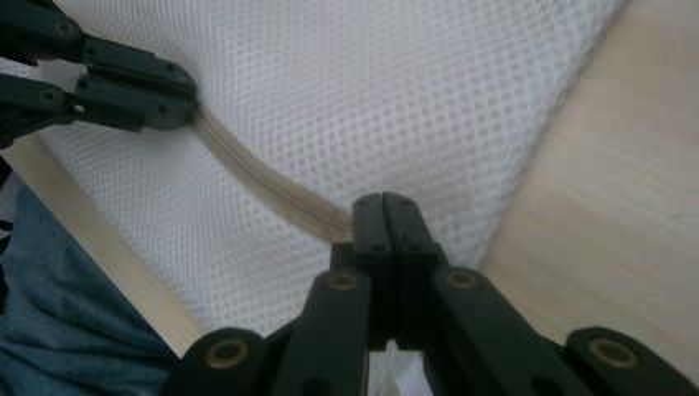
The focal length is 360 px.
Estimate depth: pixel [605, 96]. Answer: I'd say 108mm.
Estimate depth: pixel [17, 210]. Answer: I'd say 285mm.
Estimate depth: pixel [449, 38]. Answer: I'd say 126mm.
